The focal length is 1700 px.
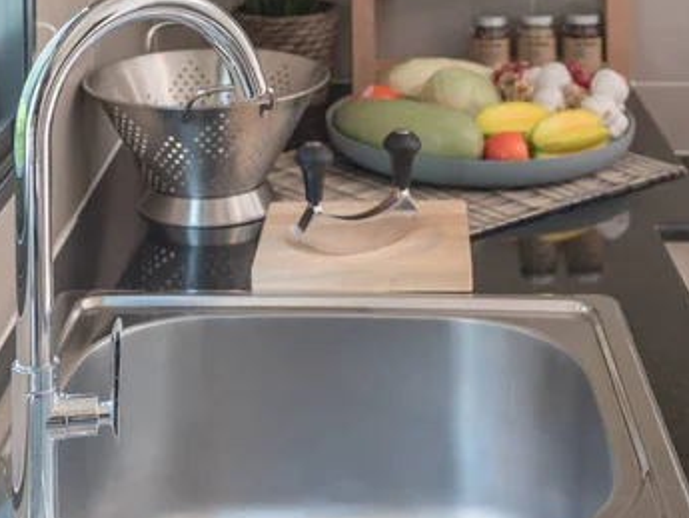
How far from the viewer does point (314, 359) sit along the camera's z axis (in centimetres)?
157

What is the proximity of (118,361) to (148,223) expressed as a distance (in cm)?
78

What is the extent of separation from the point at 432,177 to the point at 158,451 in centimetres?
62

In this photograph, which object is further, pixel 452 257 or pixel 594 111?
pixel 594 111

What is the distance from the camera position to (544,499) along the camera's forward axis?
148cm

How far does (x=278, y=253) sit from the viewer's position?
168 centimetres

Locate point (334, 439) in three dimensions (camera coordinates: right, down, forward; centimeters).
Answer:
(-1, 16, 156)

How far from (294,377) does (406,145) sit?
28 cm

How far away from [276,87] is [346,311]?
1.82 feet

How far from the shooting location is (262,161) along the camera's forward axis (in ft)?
5.98

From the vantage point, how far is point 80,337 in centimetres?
151

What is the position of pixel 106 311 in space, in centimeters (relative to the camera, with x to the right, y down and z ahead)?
(-22, 5, 156)

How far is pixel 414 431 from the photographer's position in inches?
61.3

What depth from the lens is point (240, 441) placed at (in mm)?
1550

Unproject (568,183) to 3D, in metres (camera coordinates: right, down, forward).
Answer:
(0.26, -0.09, 2.02)

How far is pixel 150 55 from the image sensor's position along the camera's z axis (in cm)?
201

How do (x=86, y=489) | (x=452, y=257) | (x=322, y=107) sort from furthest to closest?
(x=322, y=107) → (x=452, y=257) → (x=86, y=489)

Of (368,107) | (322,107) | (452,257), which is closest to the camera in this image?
(452,257)

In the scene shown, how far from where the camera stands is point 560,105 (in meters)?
2.15

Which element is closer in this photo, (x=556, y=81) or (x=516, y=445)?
(x=516, y=445)

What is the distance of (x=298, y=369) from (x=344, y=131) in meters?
0.61

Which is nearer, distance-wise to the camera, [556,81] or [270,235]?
[270,235]

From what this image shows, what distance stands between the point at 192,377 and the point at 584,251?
1.55ft
